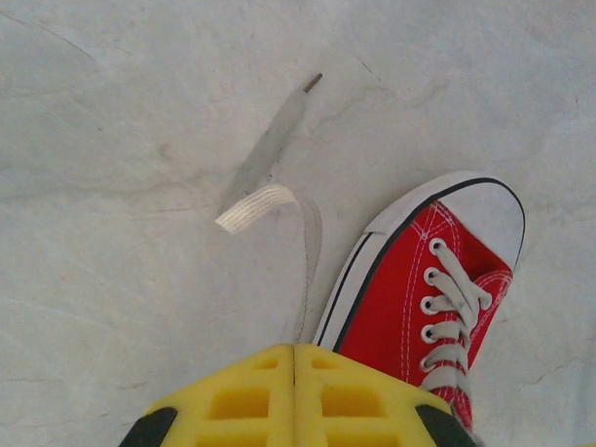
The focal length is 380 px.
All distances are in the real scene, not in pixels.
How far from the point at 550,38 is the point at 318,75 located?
24.9 cm

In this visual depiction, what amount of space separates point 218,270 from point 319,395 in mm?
134

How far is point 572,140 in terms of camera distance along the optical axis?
335 millimetres

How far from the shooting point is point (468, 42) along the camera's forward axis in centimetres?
29.5

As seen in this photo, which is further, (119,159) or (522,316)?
(522,316)

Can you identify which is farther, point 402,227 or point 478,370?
point 478,370

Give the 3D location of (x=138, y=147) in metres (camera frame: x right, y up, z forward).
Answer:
(-0.078, 0.037, 0.186)

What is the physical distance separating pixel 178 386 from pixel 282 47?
19.4 centimetres

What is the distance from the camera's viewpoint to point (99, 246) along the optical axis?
0.570 ft

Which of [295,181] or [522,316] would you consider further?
[522,316]

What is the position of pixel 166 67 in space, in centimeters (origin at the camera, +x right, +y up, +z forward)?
(-6.9, 8.1, 19.6)

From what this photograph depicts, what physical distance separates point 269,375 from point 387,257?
0.440 feet

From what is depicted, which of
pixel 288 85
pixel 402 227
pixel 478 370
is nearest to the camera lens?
pixel 402 227

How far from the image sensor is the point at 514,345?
0.903 ft

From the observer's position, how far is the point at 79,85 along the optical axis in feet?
0.584

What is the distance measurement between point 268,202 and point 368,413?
0.487 feet

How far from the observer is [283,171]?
0.217 m

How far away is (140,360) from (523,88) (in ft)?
1.126

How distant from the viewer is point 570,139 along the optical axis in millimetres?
334

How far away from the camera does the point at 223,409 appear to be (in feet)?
0.237

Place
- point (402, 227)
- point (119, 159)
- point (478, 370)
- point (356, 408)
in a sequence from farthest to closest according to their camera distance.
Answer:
point (478, 370) > point (402, 227) > point (119, 159) > point (356, 408)

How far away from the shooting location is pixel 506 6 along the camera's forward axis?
32.0 centimetres

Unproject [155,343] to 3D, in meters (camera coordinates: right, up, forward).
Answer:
(-0.067, -0.056, 0.178)
